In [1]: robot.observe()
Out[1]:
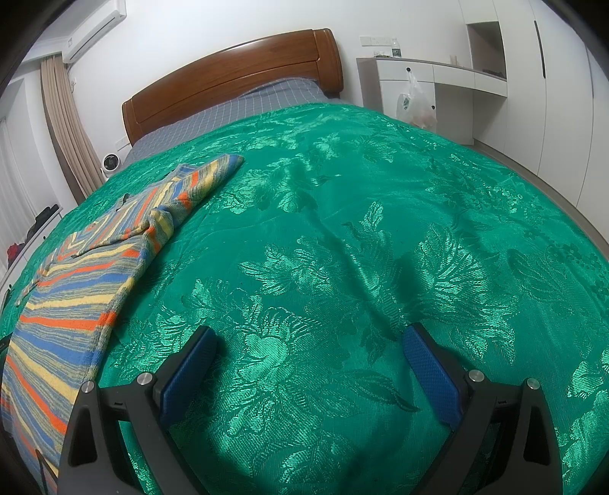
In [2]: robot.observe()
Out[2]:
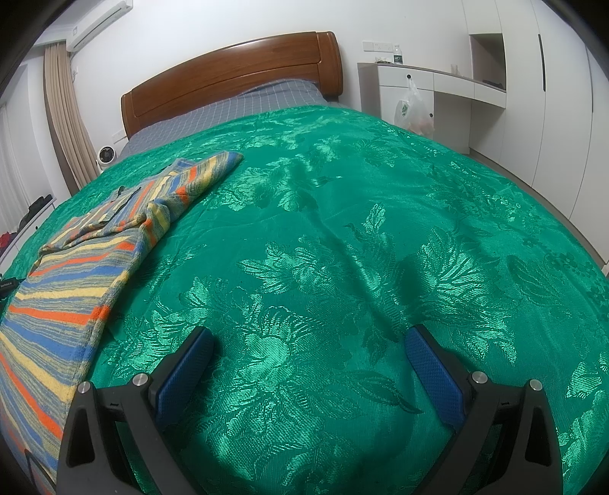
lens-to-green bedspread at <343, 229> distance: 15 centimeters.
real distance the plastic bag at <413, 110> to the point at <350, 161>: 131 centimeters.
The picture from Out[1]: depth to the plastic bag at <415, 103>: 106 centimeters.
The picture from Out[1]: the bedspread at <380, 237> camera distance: 13 centimeters.
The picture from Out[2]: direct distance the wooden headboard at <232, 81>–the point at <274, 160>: 154 centimeters.
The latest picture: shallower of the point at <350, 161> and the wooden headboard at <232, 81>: The point at <350, 161>.
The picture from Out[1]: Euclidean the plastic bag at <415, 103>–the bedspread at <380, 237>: 143 centimeters.
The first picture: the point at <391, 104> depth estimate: 113 centimeters.
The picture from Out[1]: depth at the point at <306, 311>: 11 centimeters.
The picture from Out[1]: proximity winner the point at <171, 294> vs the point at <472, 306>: The point at <472, 306>.
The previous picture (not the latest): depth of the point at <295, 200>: 19 centimeters.
